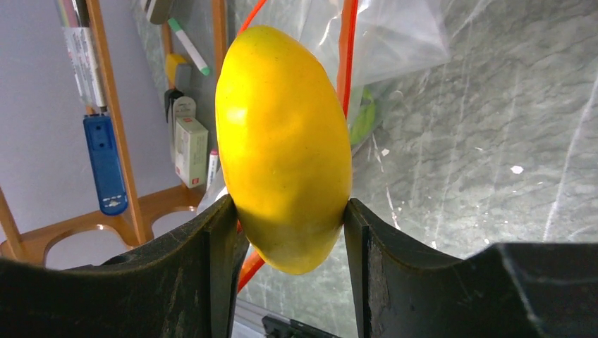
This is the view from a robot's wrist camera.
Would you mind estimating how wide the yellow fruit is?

about 0.048 m

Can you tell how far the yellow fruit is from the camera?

about 0.099 m

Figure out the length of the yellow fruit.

about 0.106 m

